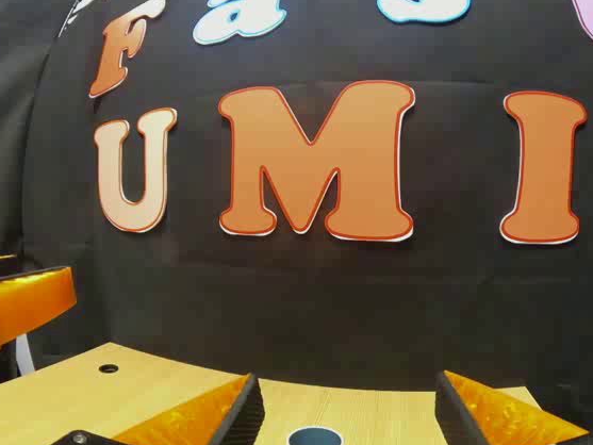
- What is the distance between the camera and the point at (301, 208)?
- 60.1 centimeters
- Need depth of the point at (277, 439) from the camera.
- 45.8 centimeters
- Give the depth of the point at (455, 341) relative to the camera.
- 54.2 centimeters
